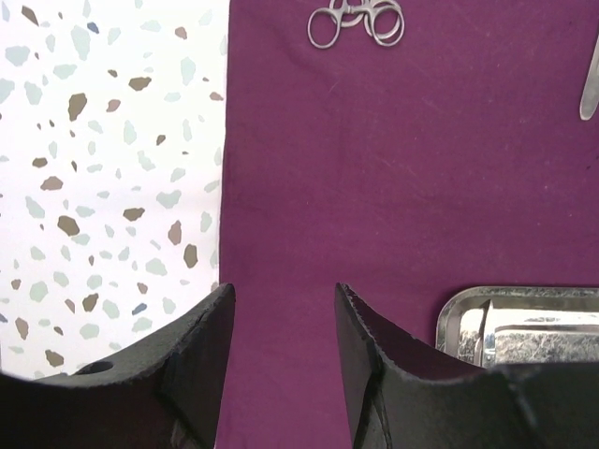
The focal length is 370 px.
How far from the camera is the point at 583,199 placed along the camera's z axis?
27.4 centimetres

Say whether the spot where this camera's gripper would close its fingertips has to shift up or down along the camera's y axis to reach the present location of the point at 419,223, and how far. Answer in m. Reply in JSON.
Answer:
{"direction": "up", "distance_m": 0.028}

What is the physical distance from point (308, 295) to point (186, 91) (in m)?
0.192

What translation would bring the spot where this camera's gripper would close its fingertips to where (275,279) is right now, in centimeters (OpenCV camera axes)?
(-1.7, 1.8, 15.5)

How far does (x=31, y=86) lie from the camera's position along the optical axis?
30.1 centimetres

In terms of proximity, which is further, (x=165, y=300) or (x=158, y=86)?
(x=165, y=300)

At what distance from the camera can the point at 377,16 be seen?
269 millimetres

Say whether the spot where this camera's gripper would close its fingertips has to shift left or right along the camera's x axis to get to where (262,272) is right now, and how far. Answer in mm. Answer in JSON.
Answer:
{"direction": "left", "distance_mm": 28}

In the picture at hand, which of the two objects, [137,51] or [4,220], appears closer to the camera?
[137,51]

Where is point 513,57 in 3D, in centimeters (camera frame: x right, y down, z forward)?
(15.3, -12.5, 26.5)

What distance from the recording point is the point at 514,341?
0.959 ft

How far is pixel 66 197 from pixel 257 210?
16.8cm

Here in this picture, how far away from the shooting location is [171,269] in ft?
1.024

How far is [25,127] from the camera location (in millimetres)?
306

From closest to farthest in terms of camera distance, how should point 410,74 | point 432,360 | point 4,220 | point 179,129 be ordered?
point 432,360
point 410,74
point 179,129
point 4,220

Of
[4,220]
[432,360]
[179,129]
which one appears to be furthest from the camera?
[4,220]

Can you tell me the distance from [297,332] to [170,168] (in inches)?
6.79

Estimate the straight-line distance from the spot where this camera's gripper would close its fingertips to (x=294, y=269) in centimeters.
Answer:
15.3

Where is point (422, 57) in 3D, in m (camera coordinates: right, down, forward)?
(0.087, -0.127, 0.271)

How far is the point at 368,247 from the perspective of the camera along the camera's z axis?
29.3 centimetres

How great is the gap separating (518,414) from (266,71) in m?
0.289

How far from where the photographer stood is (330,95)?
280 millimetres

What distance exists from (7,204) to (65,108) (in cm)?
10.2

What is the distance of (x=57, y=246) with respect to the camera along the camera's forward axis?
1.044ft

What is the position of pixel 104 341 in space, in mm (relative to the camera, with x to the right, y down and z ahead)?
(-182, 103, 327)

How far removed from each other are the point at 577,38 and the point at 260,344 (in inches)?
13.28

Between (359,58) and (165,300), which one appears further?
(165,300)
